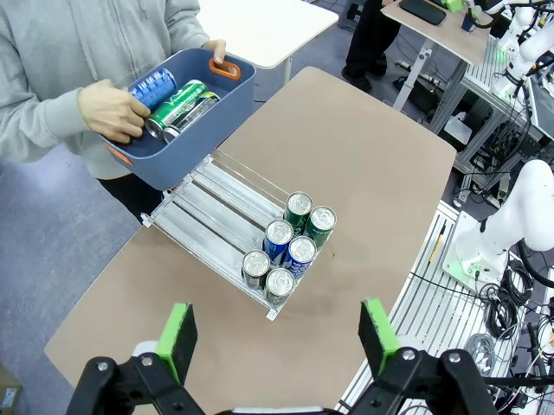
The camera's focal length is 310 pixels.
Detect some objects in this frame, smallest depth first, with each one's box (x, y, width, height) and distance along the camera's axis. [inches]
1. green soda can: [145, 80, 62, 59]; 21.2 in
2. black and silver can: [264, 268, 31, 37]; 21.6 in
3. black and silver can: [164, 92, 57, 52]; 21.9 in
4. black and silver can: [242, 250, 28, 40]; 22.0 in
5. green soda can: [304, 207, 33, 42]; 23.4 in
6. green soda can: [283, 192, 29, 43]; 23.8 in

